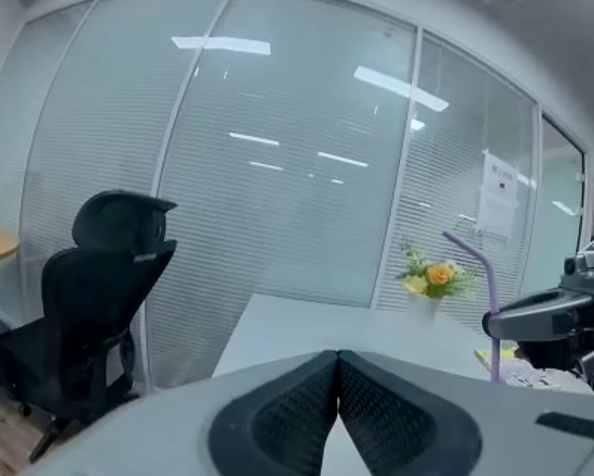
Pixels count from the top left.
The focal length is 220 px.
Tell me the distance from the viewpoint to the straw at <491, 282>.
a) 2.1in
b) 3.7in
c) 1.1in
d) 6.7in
d
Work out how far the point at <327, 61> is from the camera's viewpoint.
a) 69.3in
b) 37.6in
b
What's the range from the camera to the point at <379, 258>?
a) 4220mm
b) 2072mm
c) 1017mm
c
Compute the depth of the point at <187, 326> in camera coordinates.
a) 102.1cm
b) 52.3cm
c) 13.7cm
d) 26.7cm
a
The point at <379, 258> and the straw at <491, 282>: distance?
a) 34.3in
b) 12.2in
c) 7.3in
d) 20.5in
a
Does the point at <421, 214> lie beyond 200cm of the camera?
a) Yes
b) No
b
